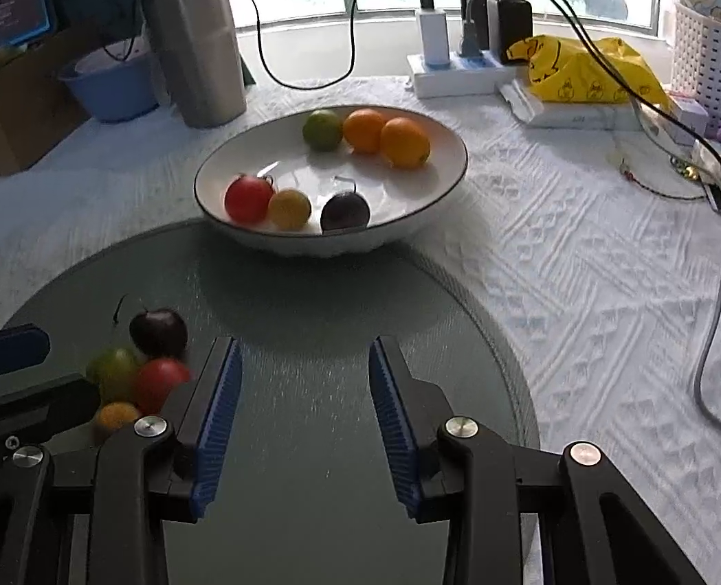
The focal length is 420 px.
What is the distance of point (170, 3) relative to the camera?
29.0 cm

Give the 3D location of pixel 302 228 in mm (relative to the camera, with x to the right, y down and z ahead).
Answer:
(-34, -37, 245)

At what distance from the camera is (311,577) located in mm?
125

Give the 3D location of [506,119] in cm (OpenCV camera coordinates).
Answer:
(13.5, -14.8, 33.8)

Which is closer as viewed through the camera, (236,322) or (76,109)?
(236,322)

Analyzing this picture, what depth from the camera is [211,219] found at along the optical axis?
221 millimetres

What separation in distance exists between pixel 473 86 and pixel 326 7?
1712 mm

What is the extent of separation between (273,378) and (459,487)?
127 millimetres

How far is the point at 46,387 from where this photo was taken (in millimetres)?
108

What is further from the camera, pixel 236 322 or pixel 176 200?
pixel 176 200

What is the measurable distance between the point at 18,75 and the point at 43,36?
0.119 metres

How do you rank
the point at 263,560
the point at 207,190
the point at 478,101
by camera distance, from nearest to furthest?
the point at 263,560, the point at 207,190, the point at 478,101

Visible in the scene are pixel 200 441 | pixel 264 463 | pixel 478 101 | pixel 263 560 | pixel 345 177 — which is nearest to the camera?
pixel 200 441

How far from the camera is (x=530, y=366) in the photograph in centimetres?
17.9

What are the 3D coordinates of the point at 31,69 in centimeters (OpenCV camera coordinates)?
(-39.1, -25.9, 34.0)

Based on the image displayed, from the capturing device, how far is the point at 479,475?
7.1cm

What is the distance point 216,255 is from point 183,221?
5.5 cm

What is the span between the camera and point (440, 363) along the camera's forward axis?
18.4 centimetres

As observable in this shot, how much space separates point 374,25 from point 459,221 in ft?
5.719

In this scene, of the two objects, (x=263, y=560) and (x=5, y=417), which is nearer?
(x=5, y=417)

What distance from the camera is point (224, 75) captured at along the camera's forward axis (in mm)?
361

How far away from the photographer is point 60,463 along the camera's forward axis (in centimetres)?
6.5

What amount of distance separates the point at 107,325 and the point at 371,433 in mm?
161
